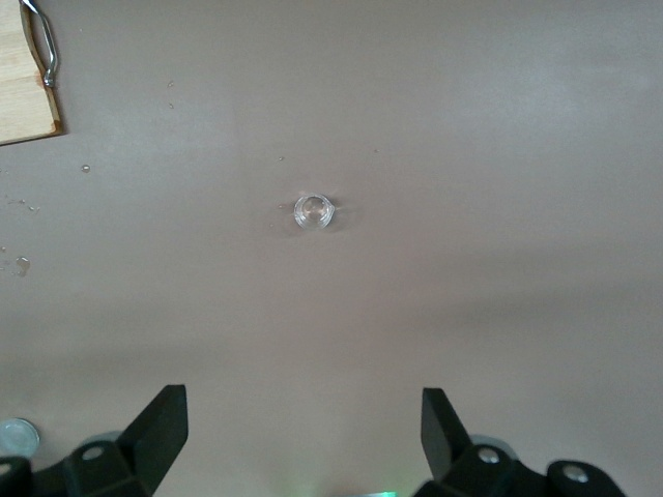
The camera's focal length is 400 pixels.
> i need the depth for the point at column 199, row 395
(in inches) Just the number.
24.8
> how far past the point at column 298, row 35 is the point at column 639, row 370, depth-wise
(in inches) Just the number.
3.7
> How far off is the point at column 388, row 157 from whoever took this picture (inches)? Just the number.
22.3
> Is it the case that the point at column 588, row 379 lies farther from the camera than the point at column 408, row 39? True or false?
true
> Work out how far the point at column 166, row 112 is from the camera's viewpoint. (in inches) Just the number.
21.7
